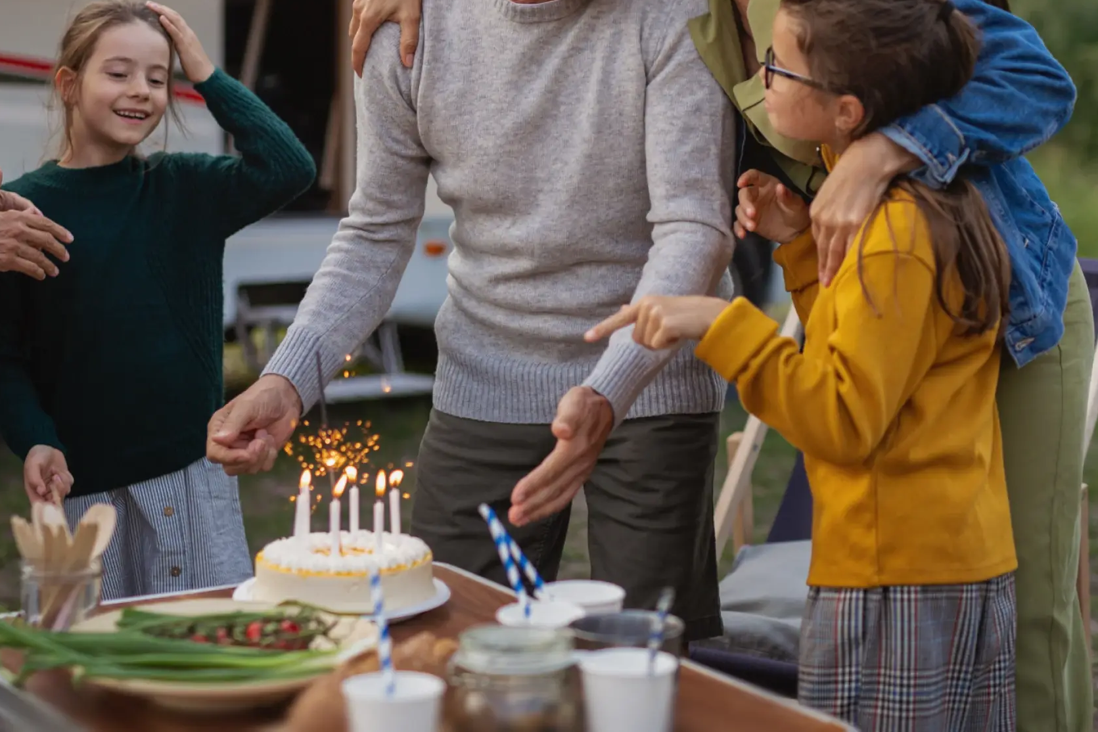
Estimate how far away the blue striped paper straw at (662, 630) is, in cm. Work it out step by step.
Edges: (666, 587), (650, 673)
Physical size across the line of sight: about 7.5 cm
Size in the image = sqrt((666 - 650)^2 + (673 - 587)^2) = 87 px
Focal length: about 1720 px
Depth = focal length * physical size / size in the image = 1720 * 7.5 / 87 = 148.3 cm
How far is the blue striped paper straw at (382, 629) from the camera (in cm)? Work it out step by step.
Edges: (371, 562), (392, 697)
Physical size across the line of sight: about 12.0 cm
Size in the image = sqrt((392 - 371)^2 + (697 - 562)^2) = 137 px
Depth = focal length * physical size / size in the image = 1720 * 12.0 / 137 = 150.7 cm
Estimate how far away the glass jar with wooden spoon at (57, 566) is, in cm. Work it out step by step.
Edges: (53, 504), (54, 630)
Physical size across the line of sight: about 13.0 cm
Size in the image = sqrt((54 - 53)^2 + (630 - 504)^2) = 126 px
Depth = focal length * physical size / size in the image = 1720 * 13.0 / 126 = 177.5 cm
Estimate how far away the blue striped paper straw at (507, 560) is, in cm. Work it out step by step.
Edges: (481, 503), (529, 619)
Physical size across the line of sight: about 12.1 cm
Size in the image = sqrt((529 - 481)^2 + (619 - 503)^2) = 126 px
Depth = focal length * physical size / size in the image = 1720 * 12.1 / 126 = 165.2 cm
